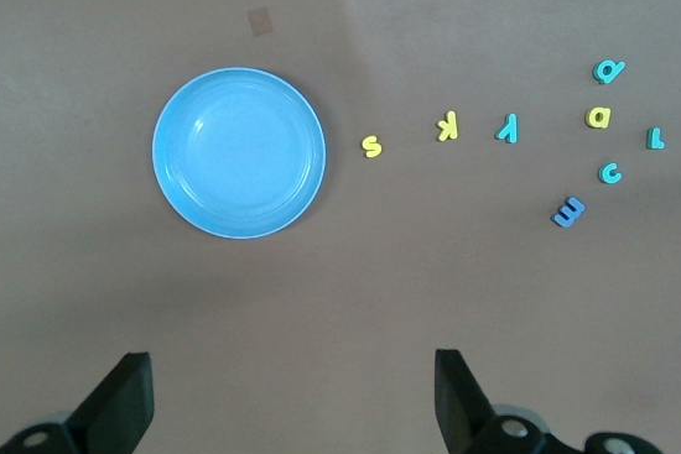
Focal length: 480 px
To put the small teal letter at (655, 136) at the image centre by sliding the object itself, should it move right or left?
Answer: Left.
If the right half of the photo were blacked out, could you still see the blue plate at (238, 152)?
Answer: Yes.
